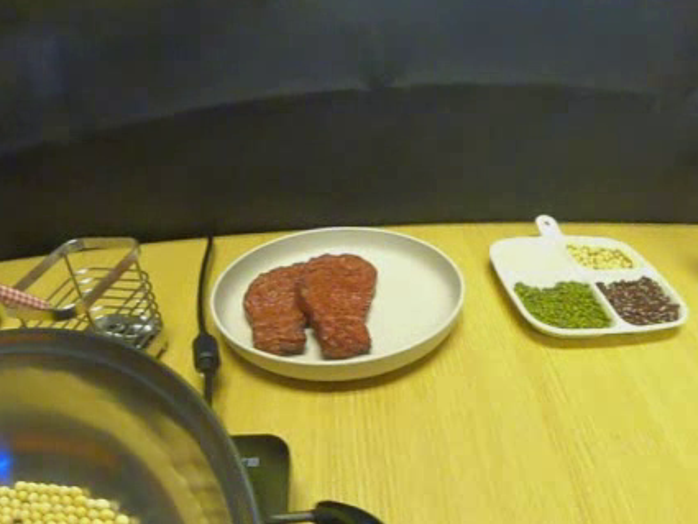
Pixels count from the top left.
**At what distance from the camera does the surface at [546, 421] appear?**
Approx. 0.320 metres

**At what distance from the camera does the surface at [191, 38] appear?**
Approx. 0.476 metres

**At what distance from the camera does the surface at [33, 355] appear?**
Approx. 0.224 metres

**At what distance from the camera does the surface at [460, 91] appear?**
Approx. 0.510 metres

**At what distance from the camera does the surface at [669, 372] appear?**
Approx. 0.353 metres

**At what distance from the camera does the surface at [656, 48] appear?**
Approx. 0.467 metres

**What depth does the camera see the surface at [498, 174] at?**
Approx. 0.559 metres

**Any idea how far the surface at [546, 421] is from the surface at [669, 372]?**
Approx. 0.128 metres

